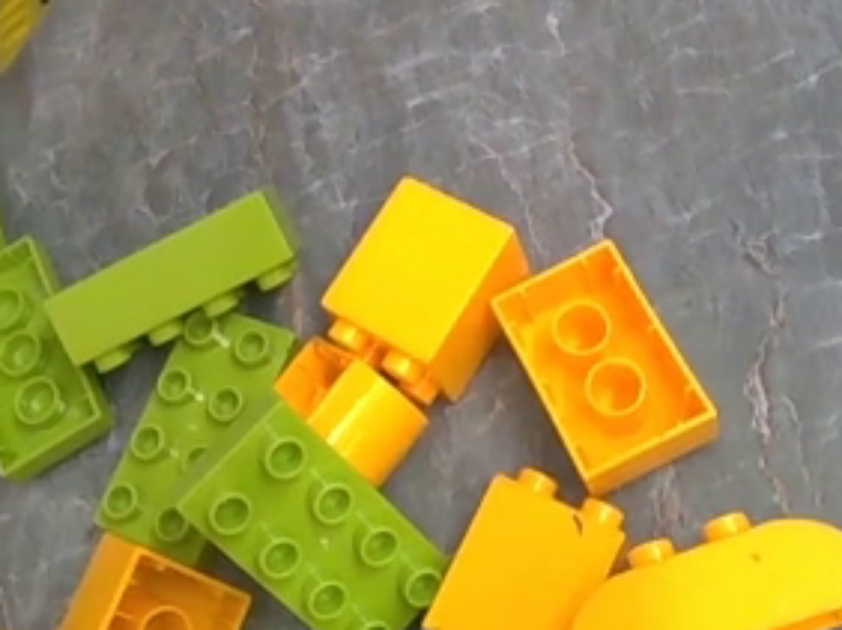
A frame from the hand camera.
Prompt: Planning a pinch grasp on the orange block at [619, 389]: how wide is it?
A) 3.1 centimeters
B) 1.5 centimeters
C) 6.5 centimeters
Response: A

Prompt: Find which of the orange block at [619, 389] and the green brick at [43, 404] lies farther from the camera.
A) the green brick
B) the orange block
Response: A

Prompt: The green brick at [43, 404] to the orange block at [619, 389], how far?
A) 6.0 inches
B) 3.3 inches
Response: A

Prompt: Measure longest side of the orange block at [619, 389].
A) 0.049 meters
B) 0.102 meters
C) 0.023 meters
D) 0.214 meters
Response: A

